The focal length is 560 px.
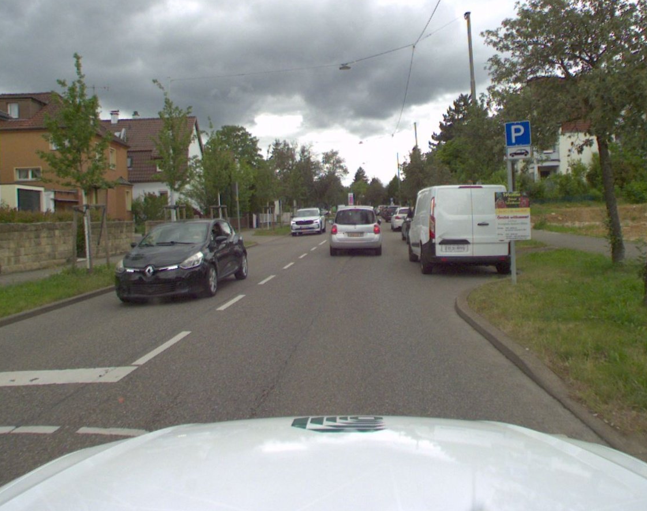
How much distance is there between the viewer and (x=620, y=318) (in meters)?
6.25

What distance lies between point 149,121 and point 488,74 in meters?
44.2

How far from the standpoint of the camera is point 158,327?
298 inches

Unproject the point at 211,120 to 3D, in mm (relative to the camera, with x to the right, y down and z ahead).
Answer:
(-5231, -6244, 25688)

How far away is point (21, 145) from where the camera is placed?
33.4m

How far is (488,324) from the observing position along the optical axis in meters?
6.74

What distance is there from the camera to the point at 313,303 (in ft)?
29.5

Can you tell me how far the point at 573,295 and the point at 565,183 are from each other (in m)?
35.6

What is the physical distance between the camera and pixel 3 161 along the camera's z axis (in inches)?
1317

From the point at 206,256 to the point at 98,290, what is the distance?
2901 millimetres

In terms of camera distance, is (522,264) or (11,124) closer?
(522,264)

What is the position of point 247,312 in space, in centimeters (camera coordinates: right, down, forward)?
(-113, 82, 839)

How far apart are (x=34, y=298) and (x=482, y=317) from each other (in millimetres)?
8104

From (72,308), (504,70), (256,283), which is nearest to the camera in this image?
(72,308)

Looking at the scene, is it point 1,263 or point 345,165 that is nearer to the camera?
point 1,263

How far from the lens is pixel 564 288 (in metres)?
9.09

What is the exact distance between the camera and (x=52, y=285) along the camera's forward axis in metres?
12.3

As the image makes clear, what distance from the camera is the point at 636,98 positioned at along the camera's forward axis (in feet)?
21.7

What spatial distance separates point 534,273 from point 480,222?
150 centimetres

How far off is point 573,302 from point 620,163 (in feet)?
132

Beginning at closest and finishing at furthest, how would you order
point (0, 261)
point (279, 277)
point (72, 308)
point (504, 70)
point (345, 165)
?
point (72, 308) < point (504, 70) < point (279, 277) < point (0, 261) < point (345, 165)

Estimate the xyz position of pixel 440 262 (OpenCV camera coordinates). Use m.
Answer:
(2.50, 0.12, 11.96)
